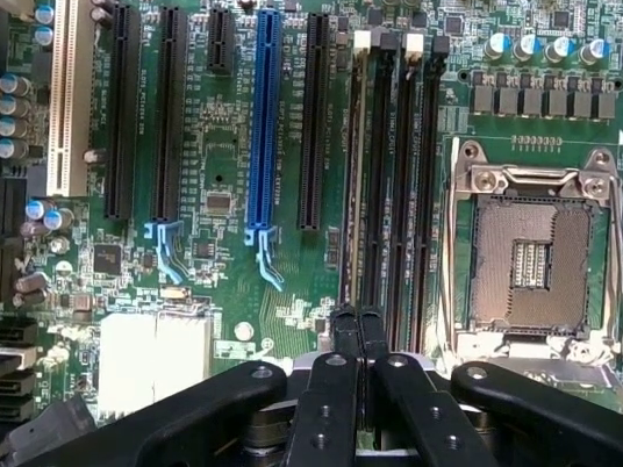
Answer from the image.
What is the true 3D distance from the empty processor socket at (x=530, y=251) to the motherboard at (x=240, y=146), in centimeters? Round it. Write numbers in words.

thirteen centimetres

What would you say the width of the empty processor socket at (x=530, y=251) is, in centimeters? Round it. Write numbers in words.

five centimetres

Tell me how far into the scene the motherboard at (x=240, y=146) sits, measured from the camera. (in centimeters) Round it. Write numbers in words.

twenty centimetres

